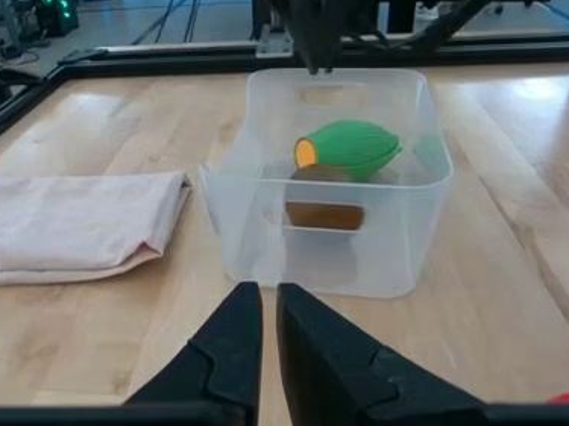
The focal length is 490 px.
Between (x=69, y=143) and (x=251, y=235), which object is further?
(x=69, y=143)

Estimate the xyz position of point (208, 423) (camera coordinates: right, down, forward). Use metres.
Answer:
(-0.005, 0.015, 0.034)

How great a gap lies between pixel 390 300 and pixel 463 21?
0.481m

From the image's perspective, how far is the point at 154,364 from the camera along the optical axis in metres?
0.256

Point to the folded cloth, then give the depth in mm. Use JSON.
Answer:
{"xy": [25, 226], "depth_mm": 343}

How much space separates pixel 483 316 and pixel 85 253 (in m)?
0.247

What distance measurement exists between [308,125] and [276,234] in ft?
0.552

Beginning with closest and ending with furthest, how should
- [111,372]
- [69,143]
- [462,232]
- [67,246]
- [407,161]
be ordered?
[111,372] < [67,246] < [462,232] < [407,161] < [69,143]

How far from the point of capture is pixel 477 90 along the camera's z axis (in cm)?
59.0

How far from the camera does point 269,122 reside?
1.390 feet

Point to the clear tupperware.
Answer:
(401,241)

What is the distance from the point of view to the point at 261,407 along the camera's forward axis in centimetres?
23.6

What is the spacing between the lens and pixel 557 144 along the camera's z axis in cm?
46.8

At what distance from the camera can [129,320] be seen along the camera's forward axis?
28.3 cm

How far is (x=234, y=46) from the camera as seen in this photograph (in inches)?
28.57

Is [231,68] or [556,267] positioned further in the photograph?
[231,68]

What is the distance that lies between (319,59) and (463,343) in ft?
0.592

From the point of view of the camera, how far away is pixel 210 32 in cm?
319.5

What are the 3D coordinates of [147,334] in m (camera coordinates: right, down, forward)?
(-0.079, 0.070, 0.274)
